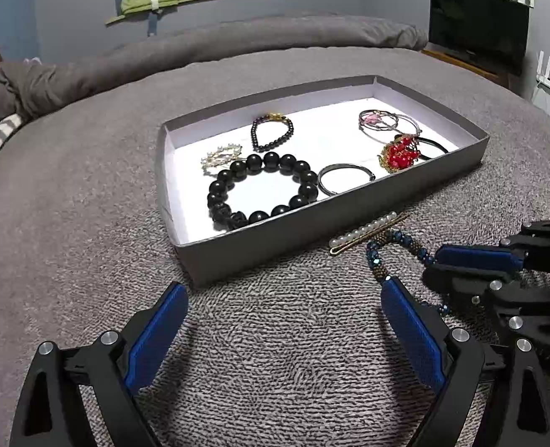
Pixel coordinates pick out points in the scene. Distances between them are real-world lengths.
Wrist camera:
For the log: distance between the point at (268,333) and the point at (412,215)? ~125 mm
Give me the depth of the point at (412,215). ~164 mm
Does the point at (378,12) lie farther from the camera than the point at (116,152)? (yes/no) yes
